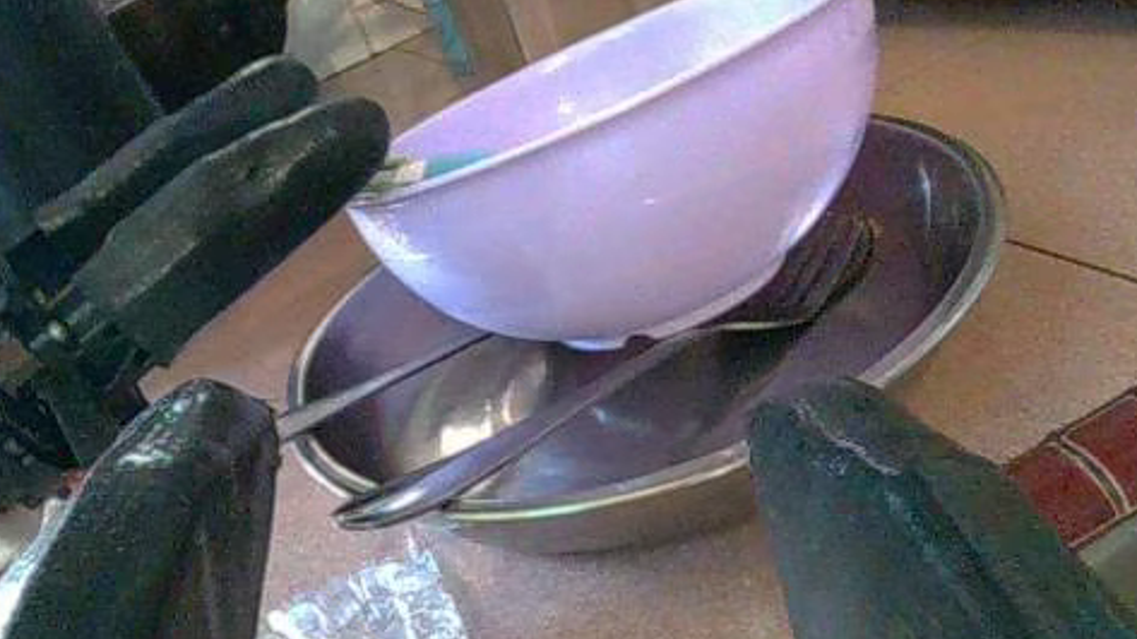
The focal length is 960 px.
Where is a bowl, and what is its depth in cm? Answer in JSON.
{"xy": [643, 178], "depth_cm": 19.2}
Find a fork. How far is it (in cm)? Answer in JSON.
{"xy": [823, 265], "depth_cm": 25.5}
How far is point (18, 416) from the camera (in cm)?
18.6
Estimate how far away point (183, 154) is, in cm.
23.0
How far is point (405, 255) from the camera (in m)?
0.226
